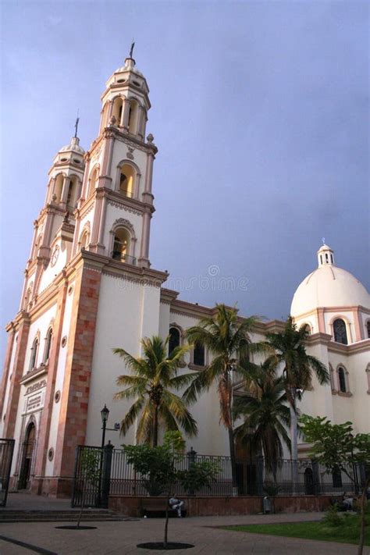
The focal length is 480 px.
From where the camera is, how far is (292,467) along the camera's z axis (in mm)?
22109

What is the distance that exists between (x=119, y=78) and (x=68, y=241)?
12341mm

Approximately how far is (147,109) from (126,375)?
1965 cm

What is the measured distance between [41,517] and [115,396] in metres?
8.49

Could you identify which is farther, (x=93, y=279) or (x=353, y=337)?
(x=353, y=337)

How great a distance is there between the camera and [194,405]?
27328 millimetres

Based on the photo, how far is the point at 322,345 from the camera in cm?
3497

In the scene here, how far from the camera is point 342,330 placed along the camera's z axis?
136 feet

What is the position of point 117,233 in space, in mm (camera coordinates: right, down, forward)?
(-4143, -2730, 29203)

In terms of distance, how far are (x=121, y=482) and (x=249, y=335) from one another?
16.3 metres

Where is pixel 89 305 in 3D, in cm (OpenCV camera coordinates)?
(-491, 144, 2445)

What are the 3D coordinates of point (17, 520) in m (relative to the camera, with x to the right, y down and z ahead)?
(-4.90, 7.11, 13.94)

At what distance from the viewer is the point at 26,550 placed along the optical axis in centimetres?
843

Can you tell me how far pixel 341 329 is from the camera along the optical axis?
41.7 meters

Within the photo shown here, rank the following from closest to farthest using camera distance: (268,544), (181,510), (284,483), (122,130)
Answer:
(268,544)
(181,510)
(284,483)
(122,130)

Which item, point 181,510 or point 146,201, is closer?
point 181,510

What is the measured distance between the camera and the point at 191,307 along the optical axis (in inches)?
1179

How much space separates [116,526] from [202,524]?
2734mm

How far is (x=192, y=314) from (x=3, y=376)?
14656mm

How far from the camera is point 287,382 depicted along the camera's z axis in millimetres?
24156

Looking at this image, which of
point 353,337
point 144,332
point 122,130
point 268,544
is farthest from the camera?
point 353,337

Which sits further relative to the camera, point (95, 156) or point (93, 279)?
point (95, 156)

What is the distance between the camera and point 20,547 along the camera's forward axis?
8.80m
